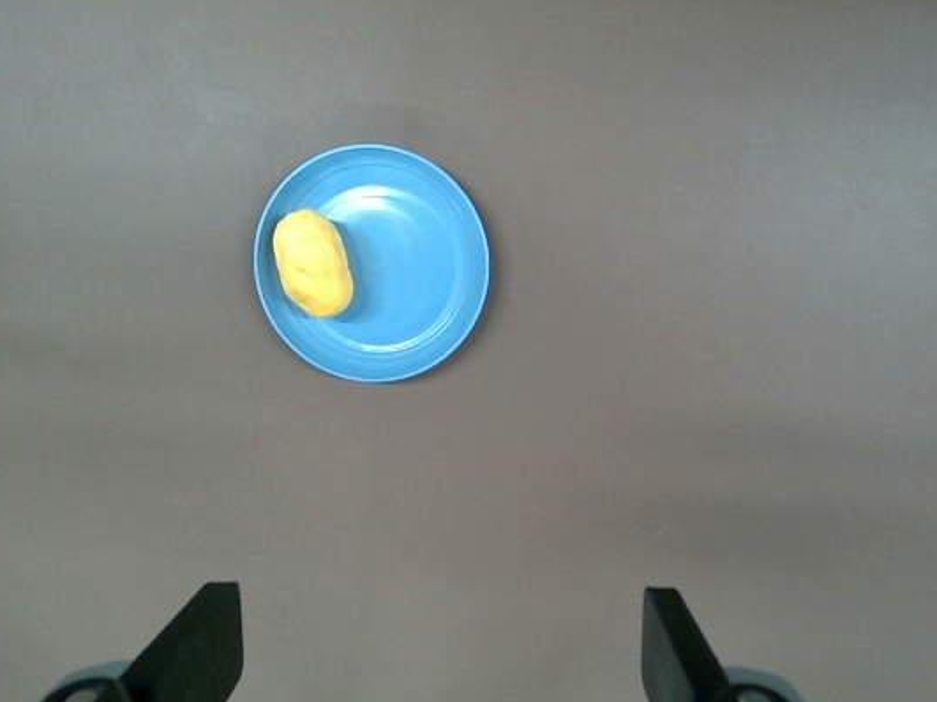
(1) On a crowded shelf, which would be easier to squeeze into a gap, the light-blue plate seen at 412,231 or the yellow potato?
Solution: the yellow potato
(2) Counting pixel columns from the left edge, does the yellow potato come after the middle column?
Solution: no
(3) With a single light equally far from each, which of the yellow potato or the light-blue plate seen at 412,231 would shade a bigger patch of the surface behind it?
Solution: the light-blue plate
